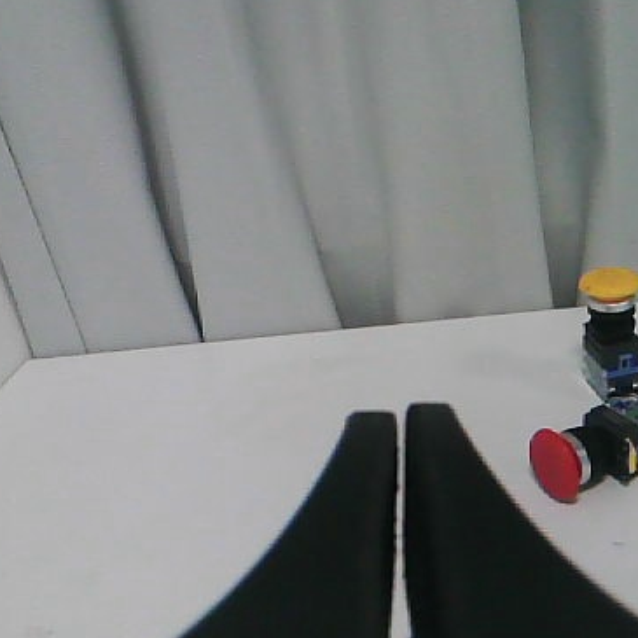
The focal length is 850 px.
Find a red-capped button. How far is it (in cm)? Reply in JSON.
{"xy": [554, 462], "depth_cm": 44.7}
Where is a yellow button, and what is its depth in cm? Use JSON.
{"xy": [605, 284], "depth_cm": 52.4}
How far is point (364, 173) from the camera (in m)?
0.652
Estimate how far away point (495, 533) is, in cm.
8.4
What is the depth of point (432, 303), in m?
0.684
